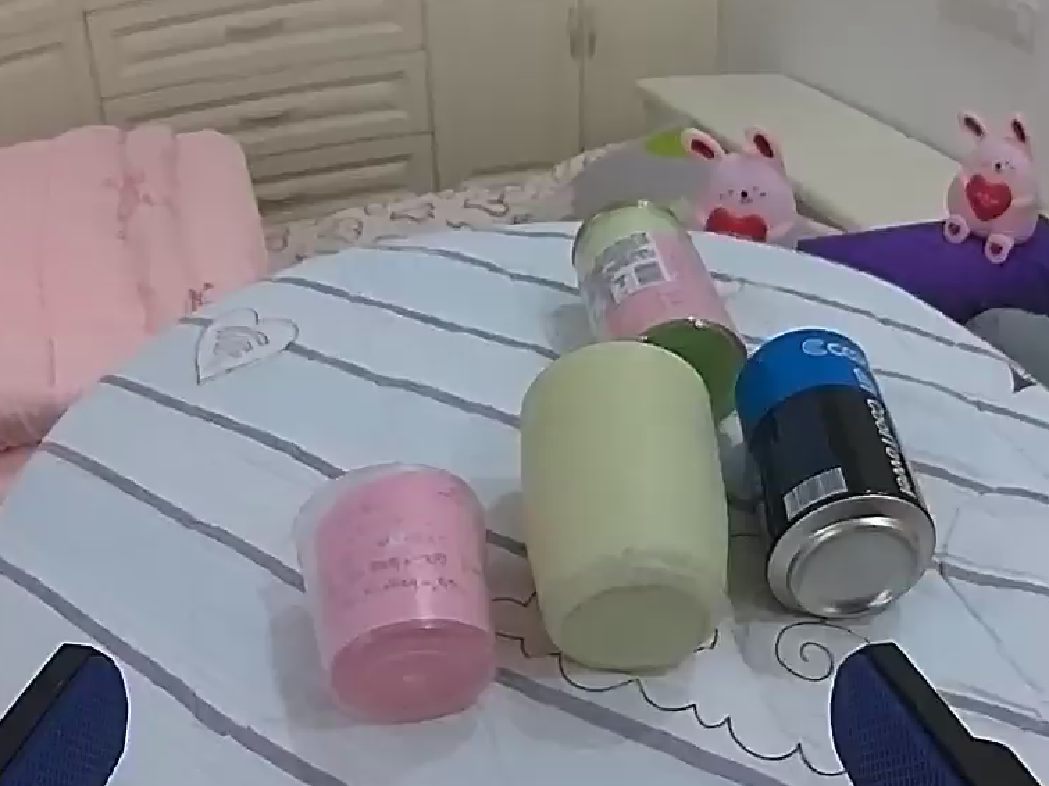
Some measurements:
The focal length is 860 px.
longest dimension the pink plastic cup
In cm, please. Just the number.

8.7

Confirm or deny: the pink plastic cup is wider than 8 cm.

no

I'd like the distance from the camera to the pink plastic cup. In cm, please. Just the number.

27.3

